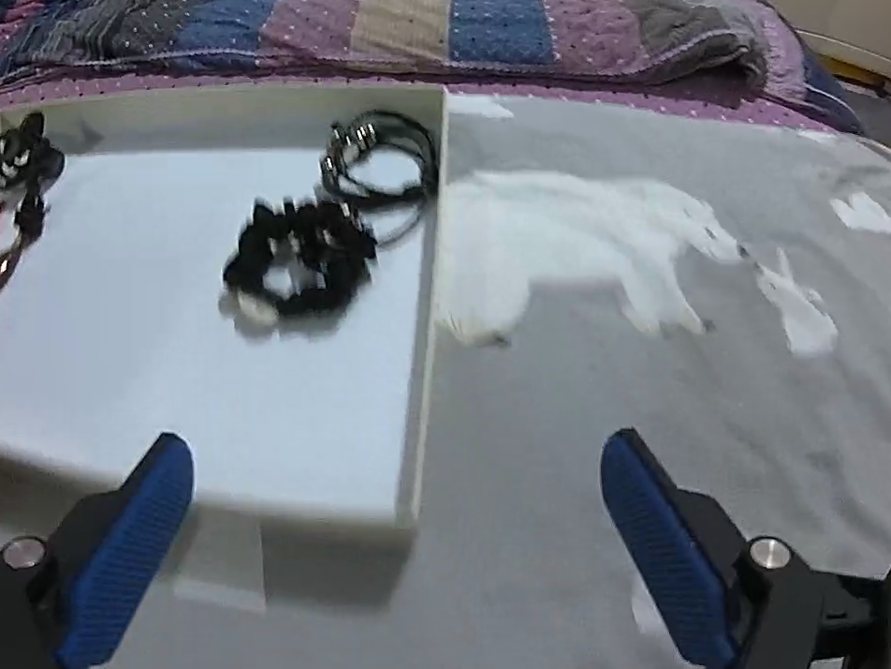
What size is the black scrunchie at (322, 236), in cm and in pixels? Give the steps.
True span ≈ 6.0 cm
Opposite edges: (277, 315), (329, 202)
Apparent span = √((329 - 277)² + (315 - 202)²) = 124 px
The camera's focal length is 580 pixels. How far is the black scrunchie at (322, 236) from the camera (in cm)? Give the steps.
Depth = focal length × true span / apparent span = 580 × 6.0 / 124 = 28.1 cm
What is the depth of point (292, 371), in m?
0.243
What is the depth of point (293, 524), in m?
0.185
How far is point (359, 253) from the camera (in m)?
0.262
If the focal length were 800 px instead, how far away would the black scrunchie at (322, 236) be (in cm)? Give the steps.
Depth = focal length × true span / apparent span = 800 × 6.0 / 124 = 38.7 cm
